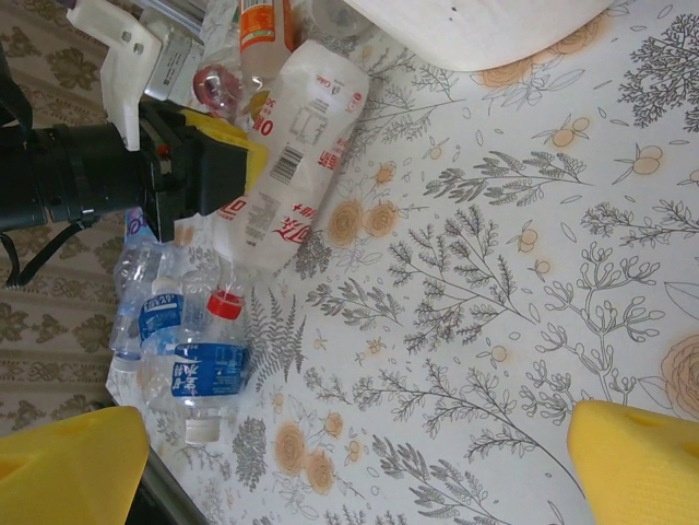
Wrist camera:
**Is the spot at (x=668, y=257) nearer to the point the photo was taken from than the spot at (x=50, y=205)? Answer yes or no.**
yes

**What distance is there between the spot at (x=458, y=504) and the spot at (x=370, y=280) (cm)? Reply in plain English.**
Straight-line distance, the spot at (x=458, y=504) to the spot at (x=370, y=280): 15.9 centimeters.

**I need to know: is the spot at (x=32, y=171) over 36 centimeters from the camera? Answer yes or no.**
no

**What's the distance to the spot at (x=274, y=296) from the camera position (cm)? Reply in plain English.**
The spot at (x=274, y=296) has a depth from the camera of 41.6 centimeters.

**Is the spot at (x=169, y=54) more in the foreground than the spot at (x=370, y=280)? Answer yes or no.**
yes

